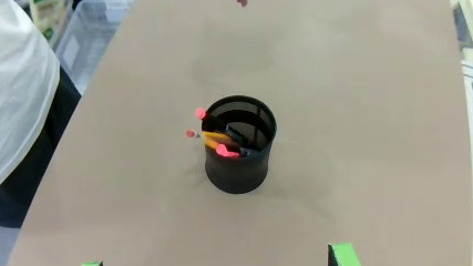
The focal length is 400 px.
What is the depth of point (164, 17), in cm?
65.7
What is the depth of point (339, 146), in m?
0.537
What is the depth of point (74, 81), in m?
1.708
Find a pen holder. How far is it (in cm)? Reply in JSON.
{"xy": [250, 123], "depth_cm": 48.9}
